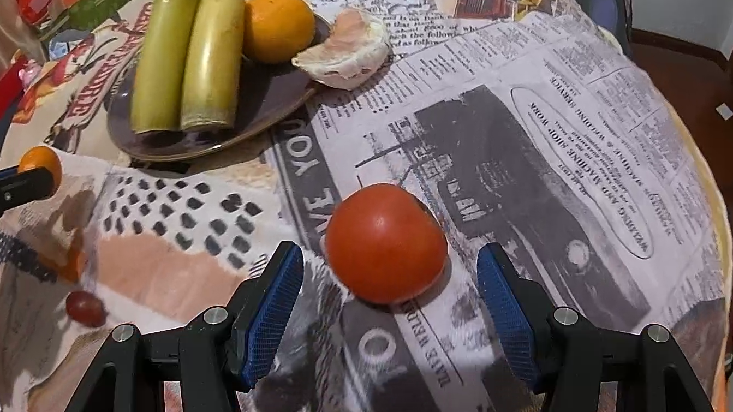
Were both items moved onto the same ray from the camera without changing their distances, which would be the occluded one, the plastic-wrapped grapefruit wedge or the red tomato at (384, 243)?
the plastic-wrapped grapefruit wedge
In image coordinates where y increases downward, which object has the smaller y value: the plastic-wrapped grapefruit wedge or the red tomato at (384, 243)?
the plastic-wrapped grapefruit wedge
